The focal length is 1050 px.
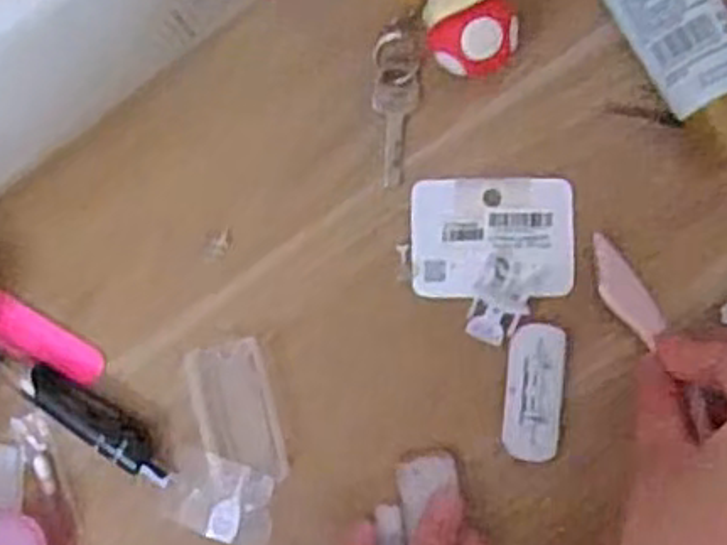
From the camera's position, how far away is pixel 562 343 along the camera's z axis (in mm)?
354

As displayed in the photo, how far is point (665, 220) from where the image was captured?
0.366 meters

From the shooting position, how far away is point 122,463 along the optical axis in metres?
0.359

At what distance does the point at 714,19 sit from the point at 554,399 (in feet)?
0.446

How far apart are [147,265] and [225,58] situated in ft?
0.263

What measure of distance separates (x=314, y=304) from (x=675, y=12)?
0.510 feet

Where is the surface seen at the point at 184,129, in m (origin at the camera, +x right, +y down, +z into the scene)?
(-0.063, -0.050, 0.372)

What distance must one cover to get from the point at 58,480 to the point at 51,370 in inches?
1.47

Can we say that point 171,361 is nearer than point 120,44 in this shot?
No

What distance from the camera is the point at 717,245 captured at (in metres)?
0.363

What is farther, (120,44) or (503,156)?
(503,156)

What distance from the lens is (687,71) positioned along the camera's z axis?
1.115 feet

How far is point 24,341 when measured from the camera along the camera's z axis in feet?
1.182

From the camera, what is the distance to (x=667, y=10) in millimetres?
342

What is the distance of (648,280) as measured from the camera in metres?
0.364

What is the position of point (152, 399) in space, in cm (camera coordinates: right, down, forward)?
(-7.1, 4.3, 36.2)

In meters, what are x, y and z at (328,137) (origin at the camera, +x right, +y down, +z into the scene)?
(-0.012, -0.047, 0.370)

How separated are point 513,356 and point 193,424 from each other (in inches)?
4.36

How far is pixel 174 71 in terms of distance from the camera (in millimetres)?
379

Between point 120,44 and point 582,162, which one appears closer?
point 120,44

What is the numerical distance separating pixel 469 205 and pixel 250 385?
97 mm
